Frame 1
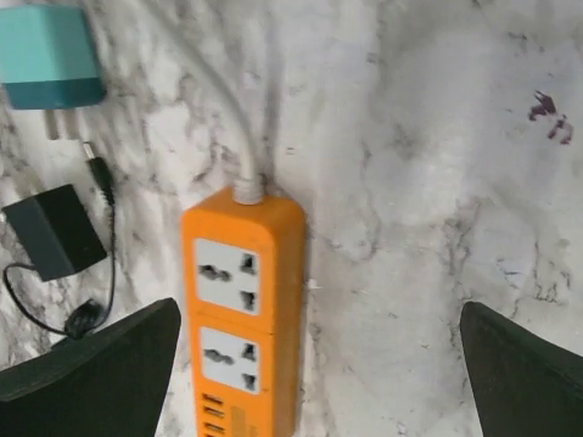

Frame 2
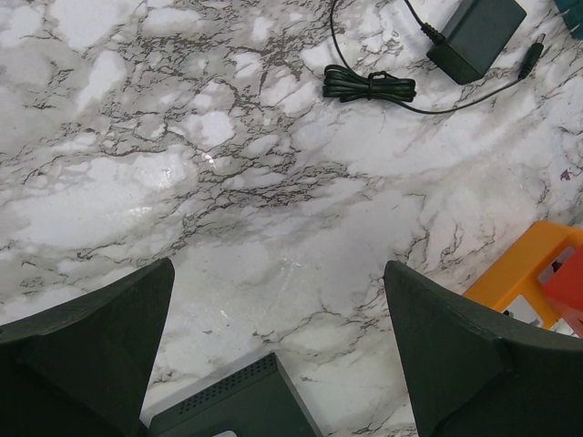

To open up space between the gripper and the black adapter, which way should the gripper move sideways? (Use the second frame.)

left

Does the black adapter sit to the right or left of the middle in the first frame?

left

